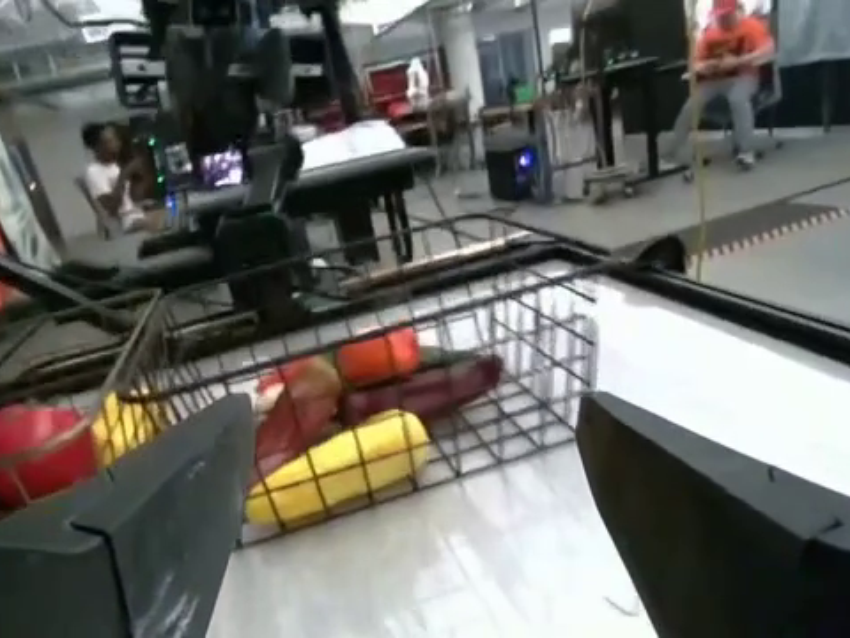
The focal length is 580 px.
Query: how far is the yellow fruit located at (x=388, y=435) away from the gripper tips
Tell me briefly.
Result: 279 millimeters in a straight line.
